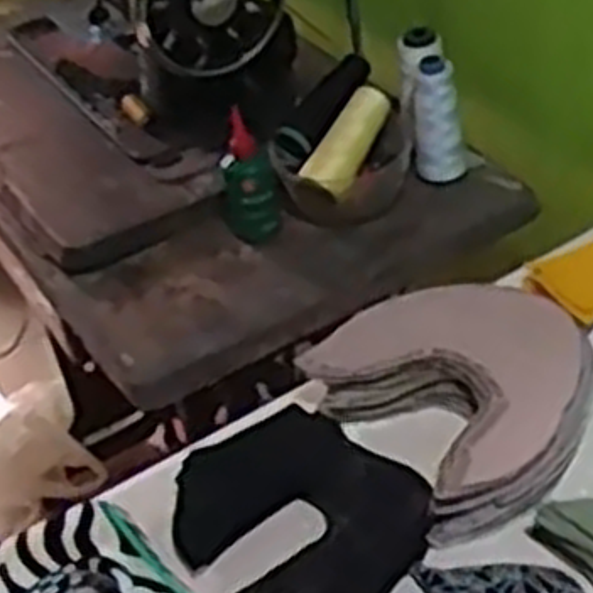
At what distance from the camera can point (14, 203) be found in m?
1.169

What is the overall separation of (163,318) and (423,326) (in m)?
0.246

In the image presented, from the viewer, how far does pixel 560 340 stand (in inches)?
33.69

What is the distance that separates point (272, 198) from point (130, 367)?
0.184 m

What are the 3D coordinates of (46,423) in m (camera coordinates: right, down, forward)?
(-0.339, 0.172, 1.757)

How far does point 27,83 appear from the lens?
1318mm

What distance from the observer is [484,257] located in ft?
3.435

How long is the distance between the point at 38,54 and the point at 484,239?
57.3 centimetres

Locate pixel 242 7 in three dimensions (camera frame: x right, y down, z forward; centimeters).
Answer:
(-4.7, -25.3, 108.3)

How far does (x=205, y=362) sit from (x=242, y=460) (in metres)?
0.151

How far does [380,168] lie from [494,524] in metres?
0.376

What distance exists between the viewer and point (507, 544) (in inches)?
30.76

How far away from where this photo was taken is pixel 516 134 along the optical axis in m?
1.119

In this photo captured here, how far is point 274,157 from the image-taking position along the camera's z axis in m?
1.037

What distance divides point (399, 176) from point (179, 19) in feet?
0.752

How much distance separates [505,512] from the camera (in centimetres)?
78.3

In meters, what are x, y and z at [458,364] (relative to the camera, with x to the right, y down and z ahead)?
(0.112, 0.047, 0.854)

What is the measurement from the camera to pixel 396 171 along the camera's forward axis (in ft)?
3.471
